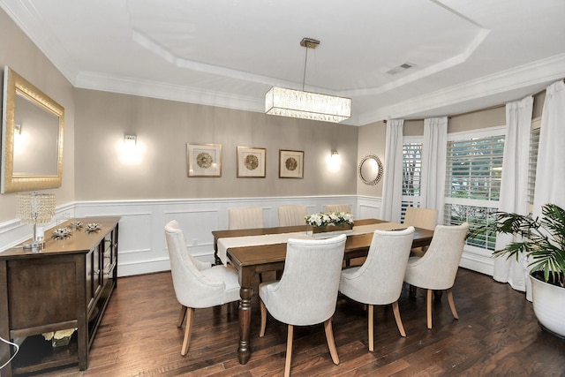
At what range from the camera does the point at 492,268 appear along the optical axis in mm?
3850

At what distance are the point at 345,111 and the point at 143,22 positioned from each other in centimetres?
211

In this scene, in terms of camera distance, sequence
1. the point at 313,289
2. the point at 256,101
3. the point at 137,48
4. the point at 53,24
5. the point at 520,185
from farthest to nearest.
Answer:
the point at 256,101, the point at 520,185, the point at 137,48, the point at 53,24, the point at 313,289

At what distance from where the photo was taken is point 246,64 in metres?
3.30

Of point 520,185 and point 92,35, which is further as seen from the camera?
point 520,185

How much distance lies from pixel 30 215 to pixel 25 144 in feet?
2.39

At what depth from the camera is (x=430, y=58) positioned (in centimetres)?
309

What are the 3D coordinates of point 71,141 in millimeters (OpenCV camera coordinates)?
(-2588, -575, 3301)

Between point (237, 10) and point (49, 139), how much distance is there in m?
2.15

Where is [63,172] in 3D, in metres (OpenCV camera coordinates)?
(-2.45, -0.18, 3.00)

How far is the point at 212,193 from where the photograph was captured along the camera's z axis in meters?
4.20

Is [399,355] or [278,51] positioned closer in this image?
[399,355]

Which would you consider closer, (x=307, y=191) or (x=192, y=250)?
(x=192, y=250)

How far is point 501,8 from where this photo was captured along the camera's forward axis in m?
2.07

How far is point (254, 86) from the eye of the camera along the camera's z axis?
383 centimetres

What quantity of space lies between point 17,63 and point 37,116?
45 centimetres

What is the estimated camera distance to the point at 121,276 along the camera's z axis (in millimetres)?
3629

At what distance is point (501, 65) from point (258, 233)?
3302mm

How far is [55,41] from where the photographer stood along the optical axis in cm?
258

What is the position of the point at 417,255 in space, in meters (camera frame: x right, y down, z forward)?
(1.63, 0.81, 3.25)

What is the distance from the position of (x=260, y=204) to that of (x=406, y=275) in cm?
252

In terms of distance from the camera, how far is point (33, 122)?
2252 mm

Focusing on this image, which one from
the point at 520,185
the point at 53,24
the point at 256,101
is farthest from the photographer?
the point at 256,101
